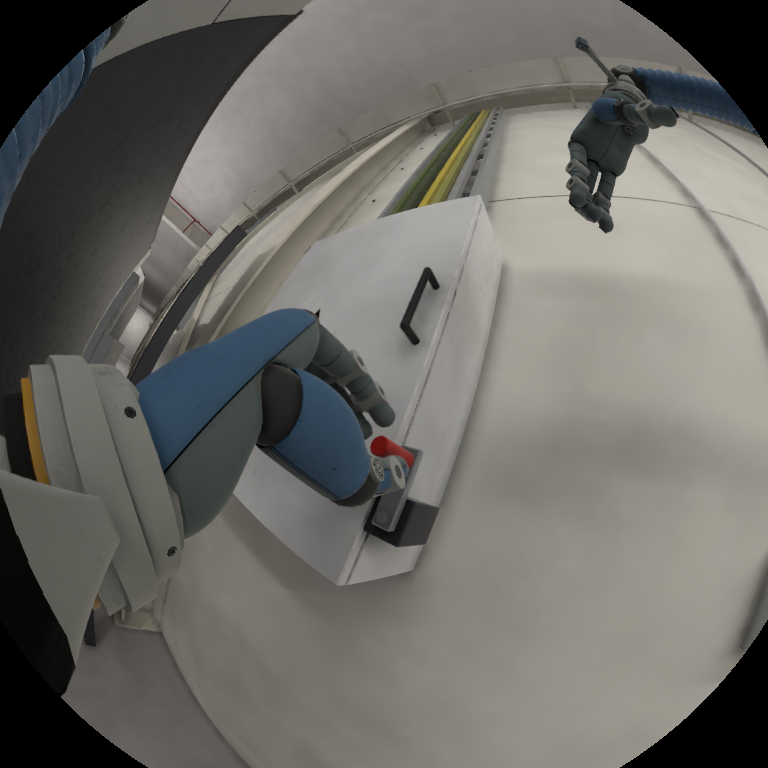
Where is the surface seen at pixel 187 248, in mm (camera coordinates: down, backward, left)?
(-5902, -8616, 8559)

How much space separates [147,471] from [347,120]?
562.6cm

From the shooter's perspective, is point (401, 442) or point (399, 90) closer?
point (401, 442)

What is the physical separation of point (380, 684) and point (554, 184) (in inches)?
69.26

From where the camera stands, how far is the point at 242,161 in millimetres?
4330

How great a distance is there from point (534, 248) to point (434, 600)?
96.7 centimetres

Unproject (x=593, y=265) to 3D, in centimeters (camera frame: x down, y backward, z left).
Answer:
(-33.3, -55.2, -58.9)

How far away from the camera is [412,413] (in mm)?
370

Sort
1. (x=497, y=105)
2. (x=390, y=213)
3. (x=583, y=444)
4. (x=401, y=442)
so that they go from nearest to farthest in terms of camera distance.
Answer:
(x=401, y=442) < (x=583, y=444) < (x=390, y=213) < (x=497, y=105)

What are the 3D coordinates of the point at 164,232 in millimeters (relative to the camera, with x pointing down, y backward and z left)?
(-6634, -7800, 9612)

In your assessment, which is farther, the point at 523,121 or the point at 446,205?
the point at 523,121

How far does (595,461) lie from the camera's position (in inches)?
14.96

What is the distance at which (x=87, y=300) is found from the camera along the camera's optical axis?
5.405ft

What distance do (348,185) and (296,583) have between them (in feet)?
7.813

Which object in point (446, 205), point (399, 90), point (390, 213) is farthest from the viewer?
point (399, 90)

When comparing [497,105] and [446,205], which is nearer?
[446,205]

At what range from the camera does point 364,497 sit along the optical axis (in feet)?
0.495

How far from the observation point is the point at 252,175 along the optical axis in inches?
186.38

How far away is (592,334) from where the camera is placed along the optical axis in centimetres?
48.6

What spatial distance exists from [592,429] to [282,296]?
35.86 inches

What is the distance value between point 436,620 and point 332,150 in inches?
189.27

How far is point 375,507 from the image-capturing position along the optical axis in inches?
12.37

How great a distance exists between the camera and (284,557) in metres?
0.610
